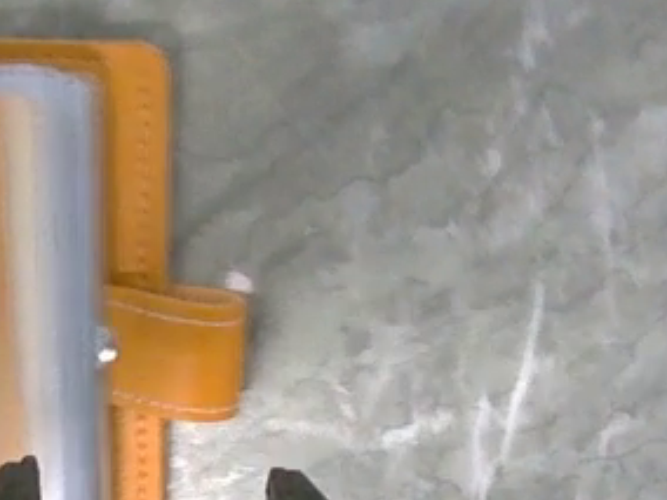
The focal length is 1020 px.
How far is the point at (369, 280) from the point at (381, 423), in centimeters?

2.7 cm

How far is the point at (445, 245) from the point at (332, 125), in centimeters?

2.8 cm

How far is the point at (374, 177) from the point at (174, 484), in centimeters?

6.9 cm

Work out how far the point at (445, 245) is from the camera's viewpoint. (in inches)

7.1 in

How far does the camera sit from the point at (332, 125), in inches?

7.0 in

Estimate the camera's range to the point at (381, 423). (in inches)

7.4 in

